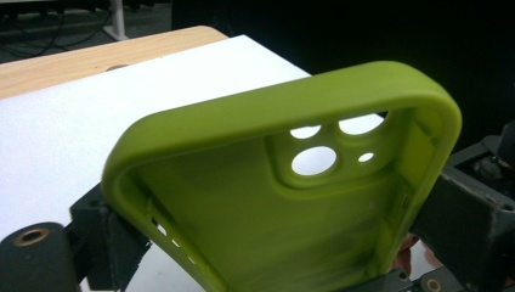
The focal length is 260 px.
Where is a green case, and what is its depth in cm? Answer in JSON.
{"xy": [265, 228], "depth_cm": 8.9}
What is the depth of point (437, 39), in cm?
60.6
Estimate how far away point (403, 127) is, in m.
0.07
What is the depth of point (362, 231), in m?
0.10
